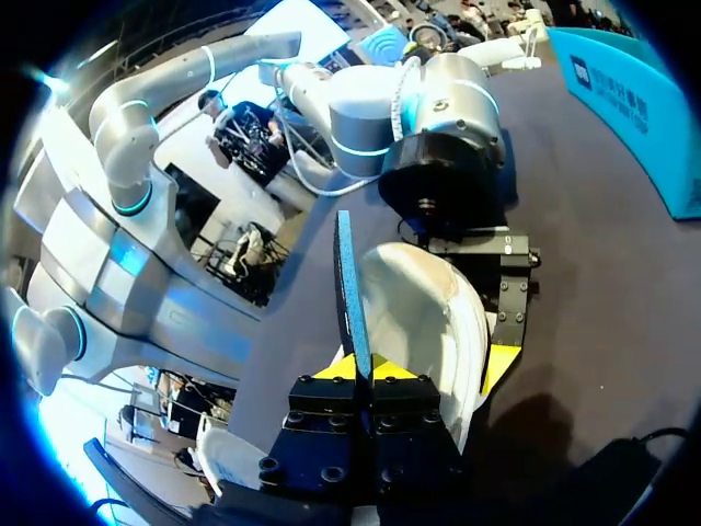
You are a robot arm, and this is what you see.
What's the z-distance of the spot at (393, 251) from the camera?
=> 10.8 cm
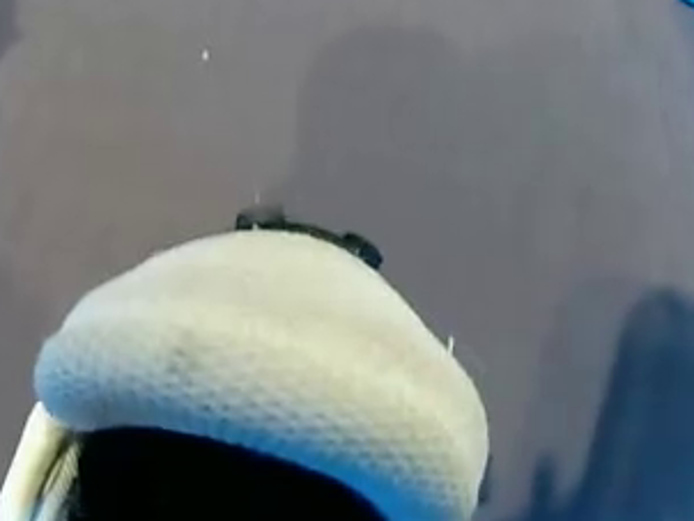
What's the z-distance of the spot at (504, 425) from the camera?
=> 15.8 cm
